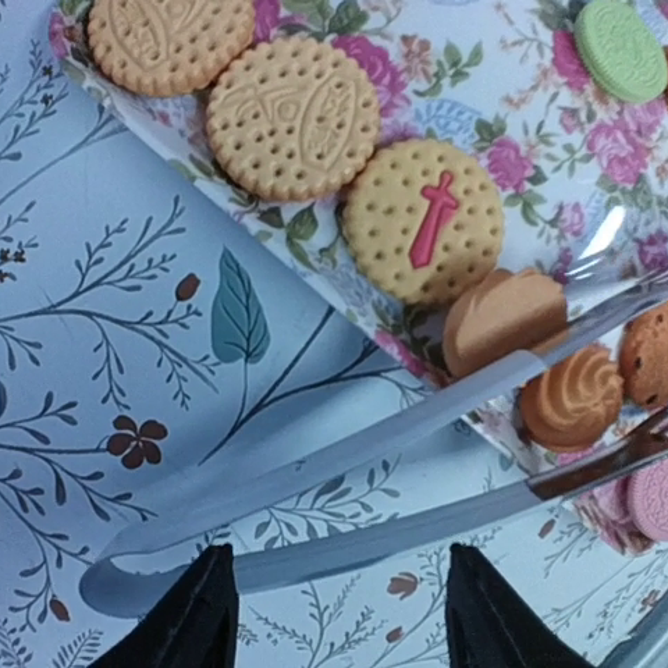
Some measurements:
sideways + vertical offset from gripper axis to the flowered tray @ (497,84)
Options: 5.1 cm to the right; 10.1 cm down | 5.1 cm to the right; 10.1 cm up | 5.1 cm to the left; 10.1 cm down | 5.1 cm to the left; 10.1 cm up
5.1 cm to the right; 10.1 cm up
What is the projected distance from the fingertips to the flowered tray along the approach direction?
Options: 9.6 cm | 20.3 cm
9.6 cm
